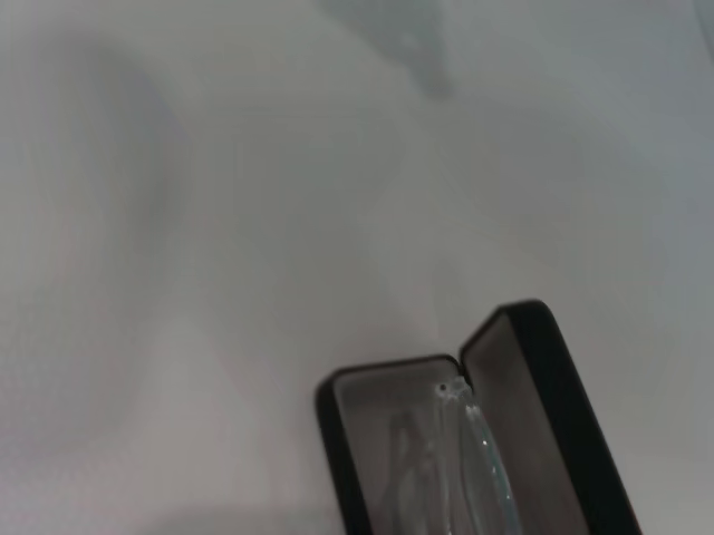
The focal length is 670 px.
1. Range to pixel (51, 30)? Roughly is fine.
Maybe 253 millimeters.
2. Range to pixel (667, 197)? Roughly is fine.
Maybe 436 millimeters.
3. Range to pixel (414, 337)? Roughly is fine.
Maybe 278 millimeters.
